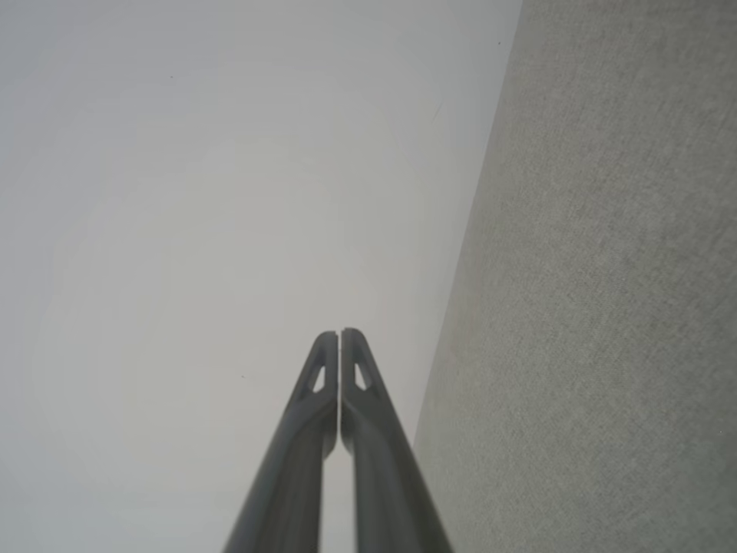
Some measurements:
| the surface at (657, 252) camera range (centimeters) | 17 |
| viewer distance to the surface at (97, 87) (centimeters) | 42 |
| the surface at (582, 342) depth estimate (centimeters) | 21 |
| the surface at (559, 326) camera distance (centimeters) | 23 |
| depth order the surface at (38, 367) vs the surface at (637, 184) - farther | surface at (38, 367) |
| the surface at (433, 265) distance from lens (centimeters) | 60 |
